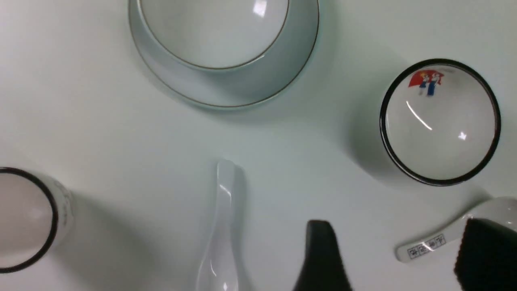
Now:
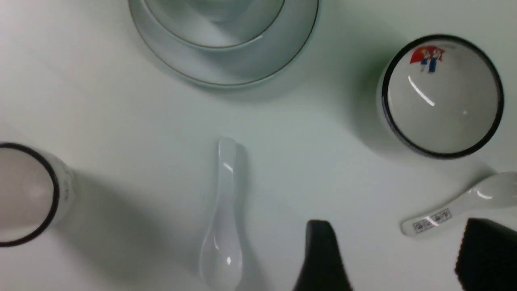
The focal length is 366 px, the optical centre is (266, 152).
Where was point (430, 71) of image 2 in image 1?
[429, 94]
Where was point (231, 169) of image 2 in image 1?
[228, 192]
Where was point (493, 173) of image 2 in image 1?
[489, 199]
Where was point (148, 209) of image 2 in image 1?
[145, 230]
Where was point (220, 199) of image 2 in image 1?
[218, 220]
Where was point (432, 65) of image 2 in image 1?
[431, 89]
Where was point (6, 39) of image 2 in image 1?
[6, 58]
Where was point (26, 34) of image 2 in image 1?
[25, 53]
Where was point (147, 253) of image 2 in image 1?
[144, 274]
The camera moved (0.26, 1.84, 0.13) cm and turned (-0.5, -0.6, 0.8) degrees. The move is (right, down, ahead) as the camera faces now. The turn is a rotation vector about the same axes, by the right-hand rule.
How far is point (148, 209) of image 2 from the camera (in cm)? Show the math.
Match in image 1: (145, 230)
Lens distortion: small
Without the rotation = (145, 230) rotated by (0.5, 0.6, -0.8) degrees = (151, 228)
Parallax in y = 228 - 209 = 19 px
Pixels from centre = 228 - 152 = 76 px
Depth = (focal length × move down - pixels from centre × move ahead) / parallax = (366 × 1.84 - 76 × 0.13) / 19 = (673.44 - 9.88) / 19 = 663.56 / 19 = 34.9 cm
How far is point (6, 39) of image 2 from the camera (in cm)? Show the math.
Match in image 1: (6, 58)
Lens distortion: small
Without the rotation = (6, 58) rotated by (0.5, 0.6, -0.8) degrees = (10, 59)
Parallax in y = 59 - 39 = 20 px
Pixels from centre = 59 - 152 = -93 px
Depth = (focal length × move down - pixels from centre × move ahead) / parallax = (366 × 1.84 - (-93) × 0.13) / 20 = (673.44 - (-12.09)) / 20 = 685.53 / 20 = 34.3 cm
